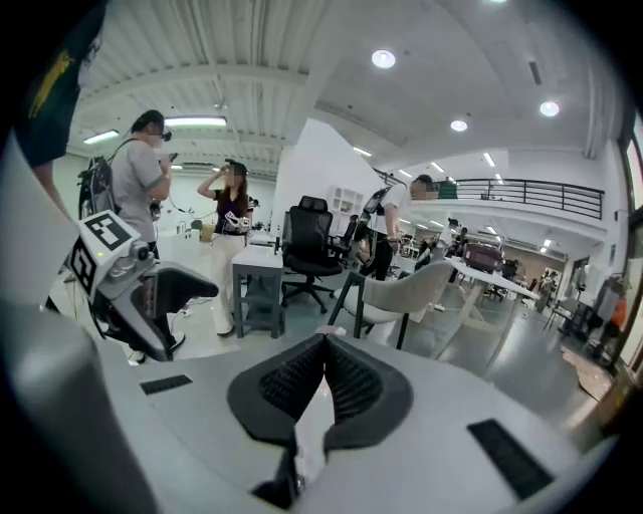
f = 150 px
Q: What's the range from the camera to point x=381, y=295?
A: 62 centimeters
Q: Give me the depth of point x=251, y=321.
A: 133 centimeters
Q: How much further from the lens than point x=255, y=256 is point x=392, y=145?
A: 478 centimeters
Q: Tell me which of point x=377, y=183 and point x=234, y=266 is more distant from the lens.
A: point x=377, y=183
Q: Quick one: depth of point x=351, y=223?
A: 311 centimeters
